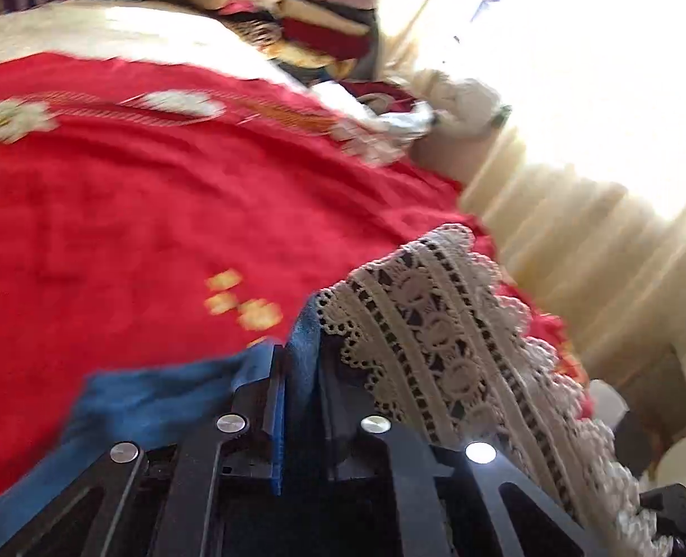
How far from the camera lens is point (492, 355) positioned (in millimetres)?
99

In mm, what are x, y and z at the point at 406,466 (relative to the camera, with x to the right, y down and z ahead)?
(14, 39, 63)

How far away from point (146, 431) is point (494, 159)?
1.59 meters

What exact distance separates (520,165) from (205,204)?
1.48m

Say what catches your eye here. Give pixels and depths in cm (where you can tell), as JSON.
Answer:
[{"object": "white lace hem", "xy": [443, 329]}, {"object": "red bedspread", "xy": [79, 217], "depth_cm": 16.8}]

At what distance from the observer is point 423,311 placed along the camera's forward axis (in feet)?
0.35

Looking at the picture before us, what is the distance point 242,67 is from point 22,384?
707 mm

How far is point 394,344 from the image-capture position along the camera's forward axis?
0.10 m

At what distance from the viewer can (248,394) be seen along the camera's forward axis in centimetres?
8.7

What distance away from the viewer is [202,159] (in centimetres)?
27.6

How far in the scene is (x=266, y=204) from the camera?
28.4 centimetres

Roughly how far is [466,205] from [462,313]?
5.015 feet

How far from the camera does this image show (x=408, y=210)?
1.246 ft

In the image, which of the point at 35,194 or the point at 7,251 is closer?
the point at 7,251

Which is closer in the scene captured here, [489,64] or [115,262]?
[115,262]

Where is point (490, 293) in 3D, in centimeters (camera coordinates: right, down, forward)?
(5.0, 0.5, 10.8)

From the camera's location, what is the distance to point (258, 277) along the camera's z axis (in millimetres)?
221
